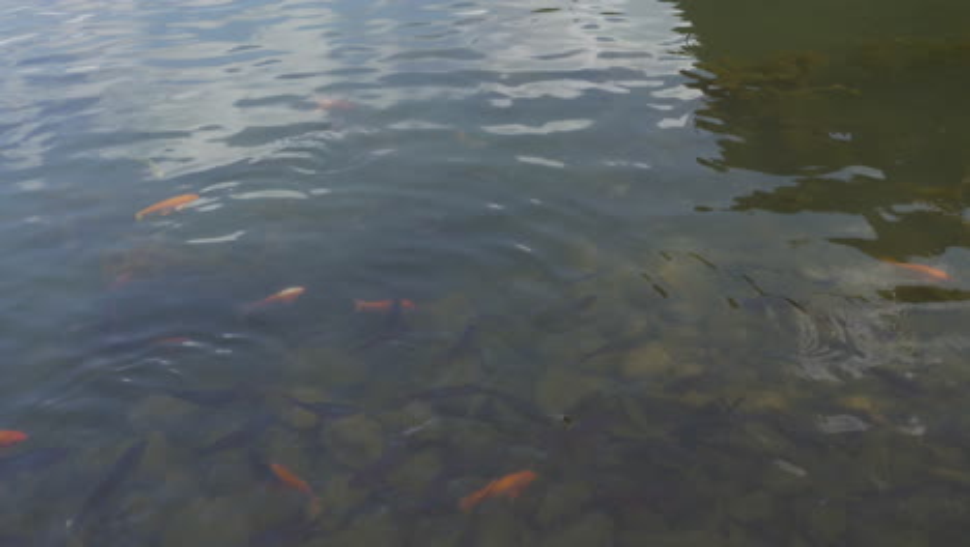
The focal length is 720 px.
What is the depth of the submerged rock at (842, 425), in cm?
408.6
